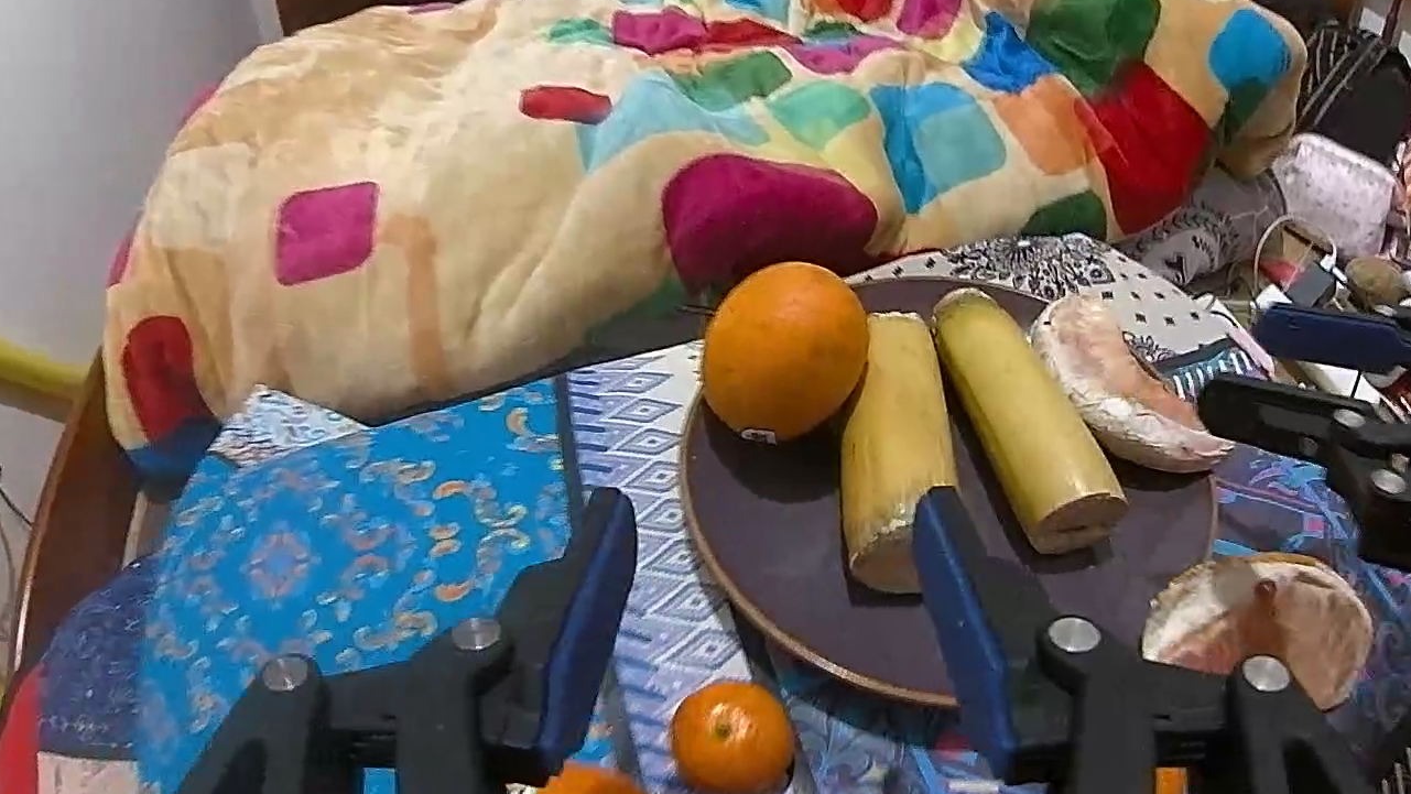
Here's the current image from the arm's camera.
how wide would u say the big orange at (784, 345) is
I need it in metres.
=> About 0.053 metres.
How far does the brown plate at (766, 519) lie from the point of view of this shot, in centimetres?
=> Looks like 22.1 centimetres.
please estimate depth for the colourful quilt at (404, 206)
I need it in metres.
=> Approximately 0.435 metres.
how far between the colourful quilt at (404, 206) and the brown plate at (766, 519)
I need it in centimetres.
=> Looks like 37.6 centimetres.
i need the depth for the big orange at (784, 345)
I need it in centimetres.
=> I'd say 21.6 centimetres.
